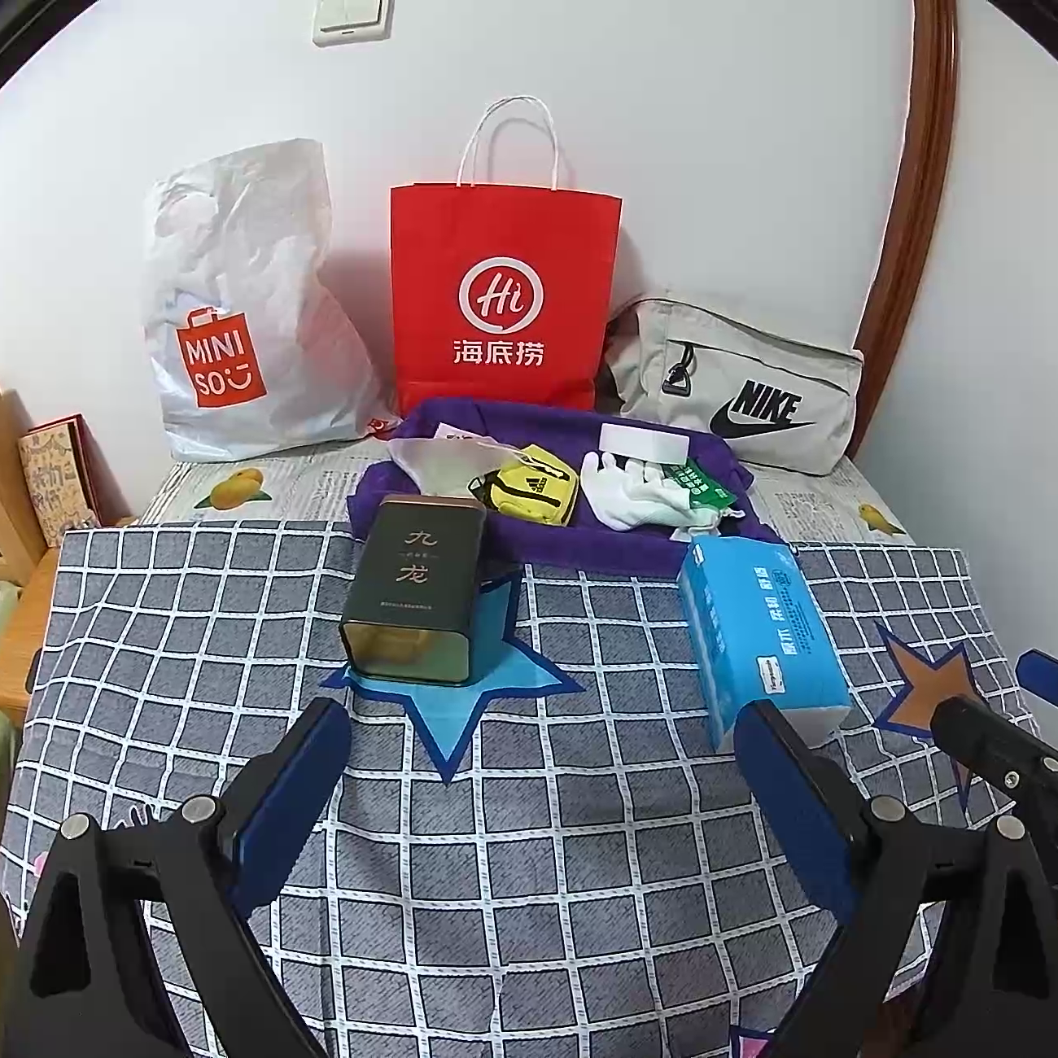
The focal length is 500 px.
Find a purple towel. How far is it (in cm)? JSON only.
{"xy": [580, 545], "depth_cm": 38.9}
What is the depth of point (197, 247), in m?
0.28
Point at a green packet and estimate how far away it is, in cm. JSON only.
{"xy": [706, 494], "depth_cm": 46.2}
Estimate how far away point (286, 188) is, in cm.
29.0
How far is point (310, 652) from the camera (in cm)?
31.8
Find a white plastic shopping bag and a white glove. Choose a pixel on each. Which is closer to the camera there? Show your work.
White plastic shopping bag: at (259, 361), depth ~ 37.8 cm
White glove: at (634, 494), depth ~ 43.6 cm
Comparison: 37.8 < 43.6
Answer: white plastic shopping bag
